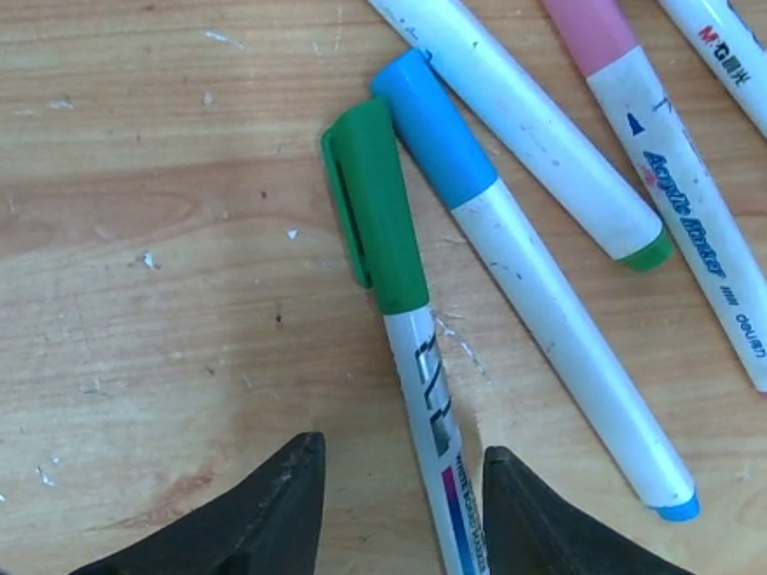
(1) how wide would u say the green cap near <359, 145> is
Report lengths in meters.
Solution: Best guess: 0.014 m.
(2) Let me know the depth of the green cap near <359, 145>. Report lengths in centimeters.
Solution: It's roughly 13.3 cm from the lens.
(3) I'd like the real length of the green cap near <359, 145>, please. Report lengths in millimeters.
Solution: 41 mm end to end.
